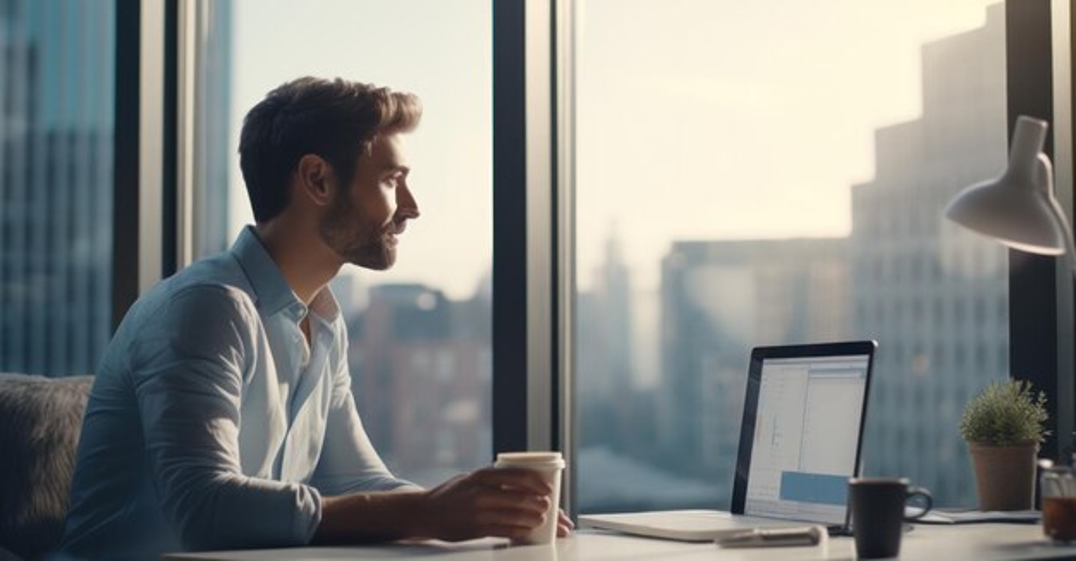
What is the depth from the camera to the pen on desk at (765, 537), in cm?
167.8
